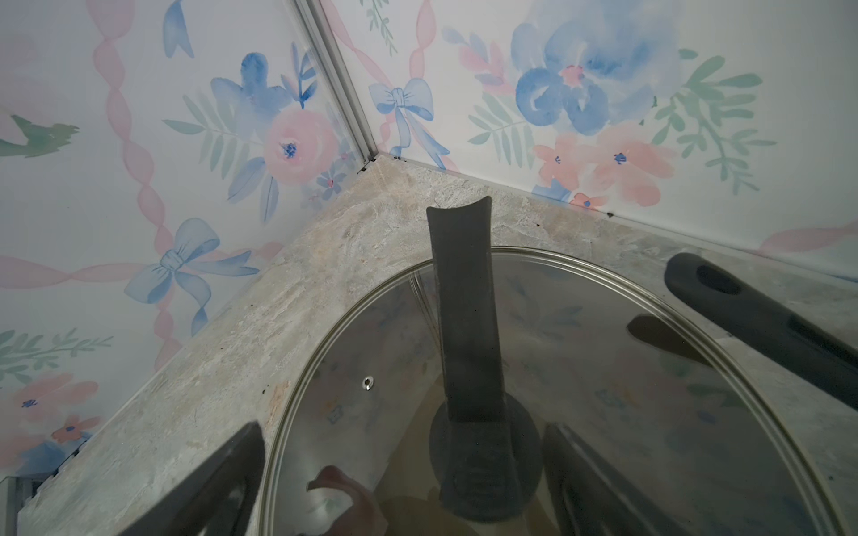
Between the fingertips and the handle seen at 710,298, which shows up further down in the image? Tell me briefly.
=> The fingertips are further down in the image.
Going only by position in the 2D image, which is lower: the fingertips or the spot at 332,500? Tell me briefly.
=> In the 2D image, the spot at 332,500 appears lower than the fingertips.
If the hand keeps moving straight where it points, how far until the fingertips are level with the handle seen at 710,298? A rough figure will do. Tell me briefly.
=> 10 centimetres from the fingertips.
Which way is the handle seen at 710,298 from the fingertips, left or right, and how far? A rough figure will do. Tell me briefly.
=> Just about 19 centimetres to the right.
